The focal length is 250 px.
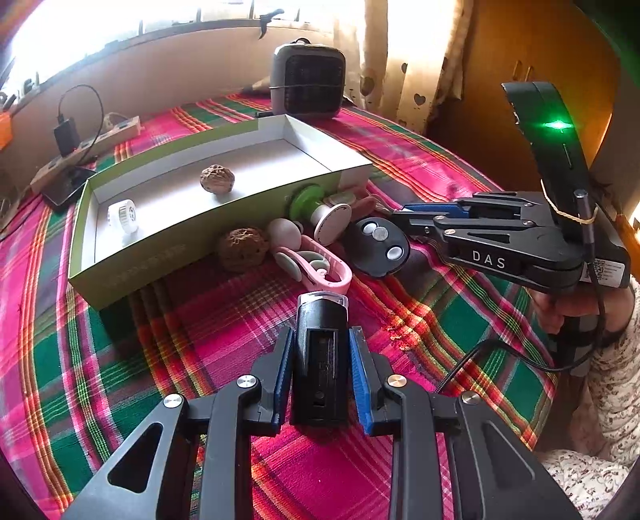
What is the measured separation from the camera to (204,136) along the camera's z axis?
0.215 m

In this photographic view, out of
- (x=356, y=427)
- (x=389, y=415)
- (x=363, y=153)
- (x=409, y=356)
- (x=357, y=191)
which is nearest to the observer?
(x=389, y=415)

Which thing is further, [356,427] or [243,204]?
[243,204]

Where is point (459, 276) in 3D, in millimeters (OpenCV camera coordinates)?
(110, 4, 173)

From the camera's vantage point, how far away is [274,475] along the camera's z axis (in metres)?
0.083

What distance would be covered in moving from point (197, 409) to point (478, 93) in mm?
1172

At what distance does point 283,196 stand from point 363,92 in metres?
0.483

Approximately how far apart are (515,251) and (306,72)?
13.72 inches

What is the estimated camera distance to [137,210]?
17.4cm

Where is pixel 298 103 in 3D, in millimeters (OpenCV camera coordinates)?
(-31, -250, 304)

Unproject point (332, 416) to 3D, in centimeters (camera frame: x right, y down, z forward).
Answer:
(0.5, 6.0, 9.0)

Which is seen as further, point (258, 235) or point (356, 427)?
point (258, 235)

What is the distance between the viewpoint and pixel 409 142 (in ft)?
1.147

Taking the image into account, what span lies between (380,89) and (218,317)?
597mm

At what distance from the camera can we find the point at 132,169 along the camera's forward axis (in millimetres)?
182

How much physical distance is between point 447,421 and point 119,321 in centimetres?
17.7

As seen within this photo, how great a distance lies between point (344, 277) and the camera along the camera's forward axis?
14.2 centimetres

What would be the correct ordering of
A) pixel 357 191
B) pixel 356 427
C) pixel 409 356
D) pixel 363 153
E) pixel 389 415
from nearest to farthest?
1. pixel 389 415
2. pixel 356 427
3. pixel 409 356
4. pixel 357 191
5. pixel 363 153

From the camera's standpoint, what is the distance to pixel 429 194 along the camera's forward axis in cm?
24.4

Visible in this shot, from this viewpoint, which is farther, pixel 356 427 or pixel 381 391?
pixel 356 427

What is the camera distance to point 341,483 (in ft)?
0.275

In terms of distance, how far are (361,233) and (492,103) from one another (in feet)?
3.362

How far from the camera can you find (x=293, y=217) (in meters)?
0.170
